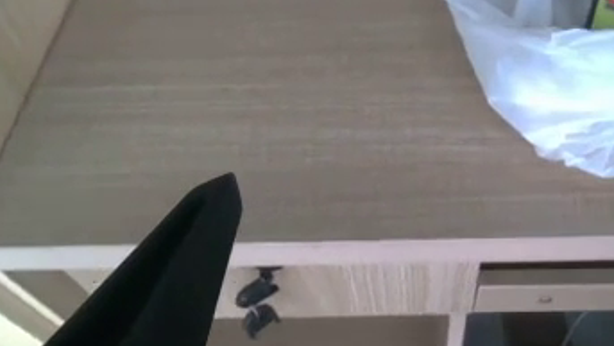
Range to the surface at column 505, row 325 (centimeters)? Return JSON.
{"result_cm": 96.4}
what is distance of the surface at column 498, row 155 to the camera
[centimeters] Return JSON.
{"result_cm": 35.9}
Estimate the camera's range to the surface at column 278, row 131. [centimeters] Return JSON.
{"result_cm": 39.5}
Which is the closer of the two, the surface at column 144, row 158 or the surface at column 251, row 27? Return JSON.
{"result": "surface at column 144, row 158"}
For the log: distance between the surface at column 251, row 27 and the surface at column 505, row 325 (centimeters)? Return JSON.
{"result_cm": 72.8}
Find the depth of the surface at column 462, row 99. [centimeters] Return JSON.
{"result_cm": 39.0}
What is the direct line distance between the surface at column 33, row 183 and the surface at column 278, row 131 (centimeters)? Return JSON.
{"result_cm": 15.2}
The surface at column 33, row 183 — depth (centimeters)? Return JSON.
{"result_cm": 39.8}
